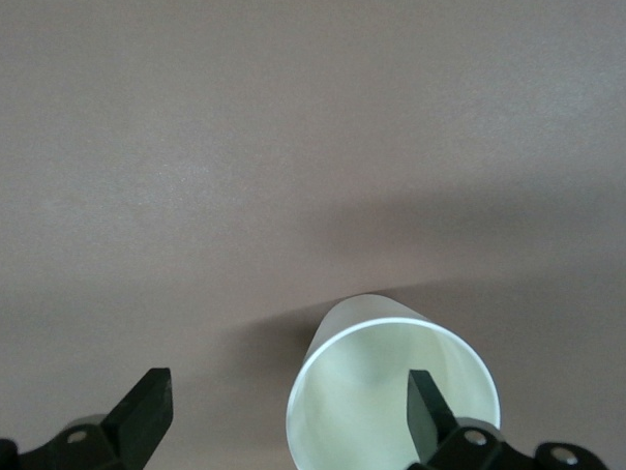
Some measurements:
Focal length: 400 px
Pixel 447,359 is how far from the camera, in metres? Format: JSON
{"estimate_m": 0.182}
Quick check: how far is pixel 447,359 from pixel 77,83, in metres? Format: JSON
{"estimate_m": 0.238}
Where along the depth axis is pixel 383,136, counting from the camera, in metres? Format: JSON
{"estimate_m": 0.215}
Along the viewing direction, how far away is pixel 77,83, in metres? Format: JSON
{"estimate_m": 0.217}
